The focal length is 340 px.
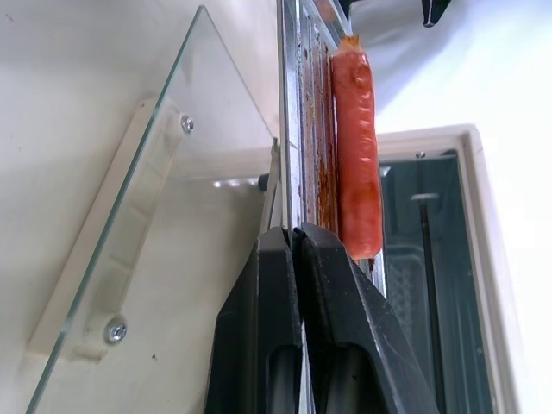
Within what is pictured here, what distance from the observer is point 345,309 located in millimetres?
61

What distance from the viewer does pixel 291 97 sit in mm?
101

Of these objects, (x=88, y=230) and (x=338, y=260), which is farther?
(x=88, y=230)

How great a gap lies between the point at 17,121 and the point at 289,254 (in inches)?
5.26

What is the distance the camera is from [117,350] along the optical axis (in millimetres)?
168

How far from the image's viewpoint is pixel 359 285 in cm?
6.7

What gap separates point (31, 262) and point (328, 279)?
129 mm

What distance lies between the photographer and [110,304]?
0.167m

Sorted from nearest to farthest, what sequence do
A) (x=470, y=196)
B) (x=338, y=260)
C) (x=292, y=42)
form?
(x=338, y=260), (x=292, y=42), (x=470, y=196)

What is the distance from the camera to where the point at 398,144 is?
266mm

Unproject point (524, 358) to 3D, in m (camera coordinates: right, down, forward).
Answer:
(0.130, 0.078, 0.173)

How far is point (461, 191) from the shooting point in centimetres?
23.6

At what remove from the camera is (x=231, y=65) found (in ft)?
1.029

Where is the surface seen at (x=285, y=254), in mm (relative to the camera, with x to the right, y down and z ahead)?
(3, 10, 74)

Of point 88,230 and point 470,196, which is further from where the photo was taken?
point 470,196

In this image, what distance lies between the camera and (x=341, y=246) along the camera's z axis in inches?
3.02

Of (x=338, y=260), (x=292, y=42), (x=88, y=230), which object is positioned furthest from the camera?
(x=88, y=230)

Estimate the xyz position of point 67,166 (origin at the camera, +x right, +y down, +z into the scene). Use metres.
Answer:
(-0.094, -0.019, 0.157)

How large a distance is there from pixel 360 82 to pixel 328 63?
0.018 meters

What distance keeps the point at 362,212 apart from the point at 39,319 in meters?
0.137

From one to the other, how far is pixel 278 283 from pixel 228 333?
0.043 ft

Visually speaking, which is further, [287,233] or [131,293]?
[131,293]

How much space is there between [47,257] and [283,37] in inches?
5.07
